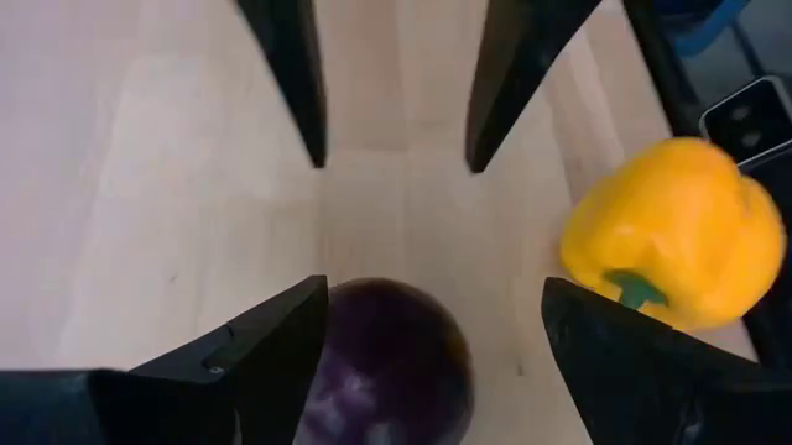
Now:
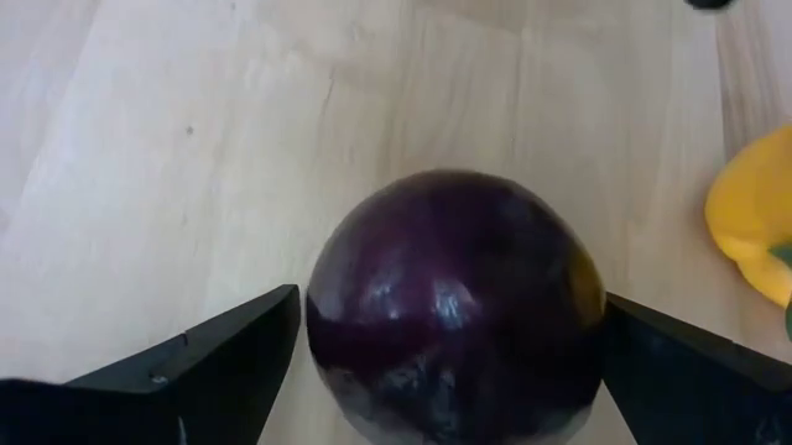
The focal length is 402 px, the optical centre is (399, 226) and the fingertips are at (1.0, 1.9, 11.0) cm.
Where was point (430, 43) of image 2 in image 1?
[340, 174]
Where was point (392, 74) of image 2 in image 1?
[315, 202]
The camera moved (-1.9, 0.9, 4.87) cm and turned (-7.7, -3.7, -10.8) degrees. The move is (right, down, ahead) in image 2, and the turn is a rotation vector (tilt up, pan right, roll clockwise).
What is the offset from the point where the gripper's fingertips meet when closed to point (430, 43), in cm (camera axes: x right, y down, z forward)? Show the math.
Match in image 1: (340, 174)
Lens distortion: small
Without the rotation = (340, 174) rotated by (7.7, 3.7, 10.8) degrees = (381, 111)
Shift in y = 111 - 43 = 68 px
Pixels from centre = 111 - 226 = -115 px
Depth = (focal length * move down - pixels from centre * move ahead) / shift = (402 * 0.9 - (-115) * 4.87) / 68 = (361.8 - (-560.05)) / 68 = 921.85 / 68 = 13.6 cm
Right of the camera = (x - centre x) * depth / focal length = (430 - 399) * 13.6 / 402 = 1.0 cm
Down from the camera = (y - centre y) * depth / focal length = (43 - 226) * 13.6 / 402 = -6.2 cm
Offset = (right, down, depth) - fingertips = (1.0, -6.2, 13.6) - (1.0, 1.9, 11.0) = (0.0, -8.1, 2.6) cm
Would closing now pinch that exact spot? no
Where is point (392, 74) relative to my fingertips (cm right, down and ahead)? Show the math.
Match in image 1: (315, 202)
Lens distortion: small
Without the rotation = (315, 202) rotated by (7.7, 3.7, 10.8) degrees = (351, 135)
Shift in y = 135 - 74 = 61 px
Pixels from centre = 135 - 226 = -91 px
Depth = (focal length * move down - pixels from centre * move ahead) / shift = (402 * 0.9 - (-91) * 4.87) / 61 = (361.8 - (-443.17)) / 61 = 804.97 / 61 = 13.2 cm
Right of the camera = (x - centre x) * depth / focal length = (392 - 399) * 13.2 / 402 = -0.2 cm
Down from the camera = (y - centre y) * depth / focal length = (74 - 226) * 13.2 / 402 = -5.0 cm
Offset = (right, down, depth) - fingertips = (-0.2, -5.0, 13.2) - (1.0, 1.9, 11.0) = (-1.2, -6.9, 2.2) cm
Would closing now pinch that exact spot? no
